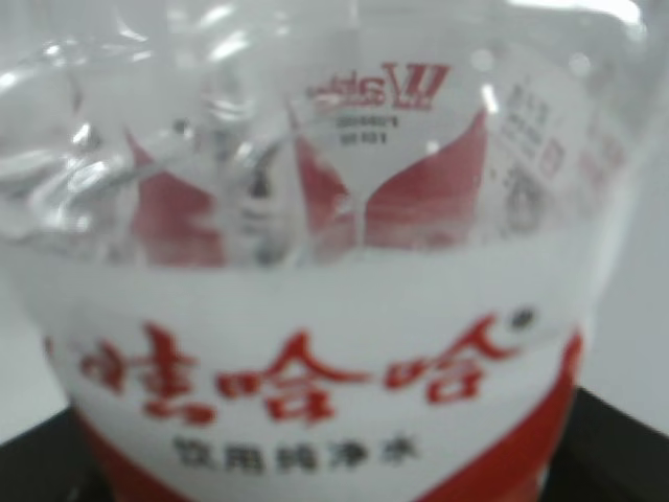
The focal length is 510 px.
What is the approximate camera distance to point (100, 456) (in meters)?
0.07

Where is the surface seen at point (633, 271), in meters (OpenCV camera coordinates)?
(0.132, 0.017, 0.229)

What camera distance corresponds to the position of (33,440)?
0.07 metres

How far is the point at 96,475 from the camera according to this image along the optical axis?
6.1cm

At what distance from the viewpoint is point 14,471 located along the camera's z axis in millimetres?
62

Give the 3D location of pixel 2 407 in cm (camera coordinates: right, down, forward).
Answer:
(-14.1, 7.4, 21.8)

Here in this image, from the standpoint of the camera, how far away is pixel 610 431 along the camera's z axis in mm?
69

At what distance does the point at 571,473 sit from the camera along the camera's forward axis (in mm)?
60

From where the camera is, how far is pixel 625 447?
6.5cm

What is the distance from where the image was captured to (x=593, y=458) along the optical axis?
0.205 ft

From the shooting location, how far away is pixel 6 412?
0.22 meters

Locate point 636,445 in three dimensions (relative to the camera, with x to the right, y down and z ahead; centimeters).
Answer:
(3.8, 2.7, 6.6)
